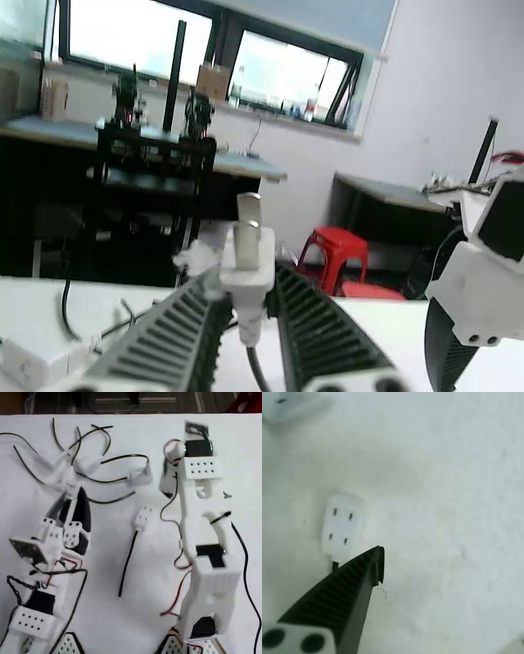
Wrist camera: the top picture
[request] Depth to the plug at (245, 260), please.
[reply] 4.4 in
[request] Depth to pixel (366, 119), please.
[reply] 73.0 in
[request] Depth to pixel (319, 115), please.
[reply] 72.8 in
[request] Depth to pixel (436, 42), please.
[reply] 71.7 in
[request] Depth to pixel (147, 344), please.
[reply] 3.5 in
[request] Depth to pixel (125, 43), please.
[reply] 60.3 in
